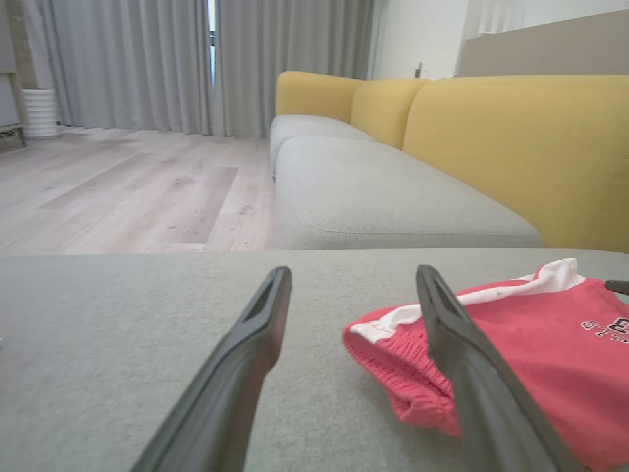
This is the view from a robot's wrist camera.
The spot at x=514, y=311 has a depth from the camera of 0.3 meters.
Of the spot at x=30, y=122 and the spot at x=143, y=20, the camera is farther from the spot at x=143, y=20.
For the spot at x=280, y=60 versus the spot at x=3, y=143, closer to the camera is the spot at x=3, y=143.
